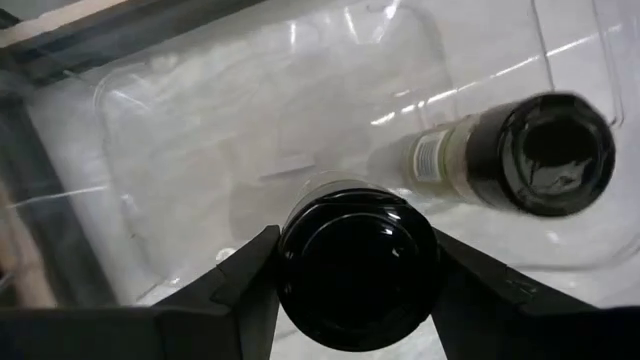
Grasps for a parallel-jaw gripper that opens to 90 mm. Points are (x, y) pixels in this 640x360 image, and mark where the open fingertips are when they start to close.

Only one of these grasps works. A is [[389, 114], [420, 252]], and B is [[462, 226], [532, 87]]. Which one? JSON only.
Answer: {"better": "B", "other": "misses"}

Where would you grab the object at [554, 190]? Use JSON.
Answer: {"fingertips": [[500, 82], [502, 234]]}

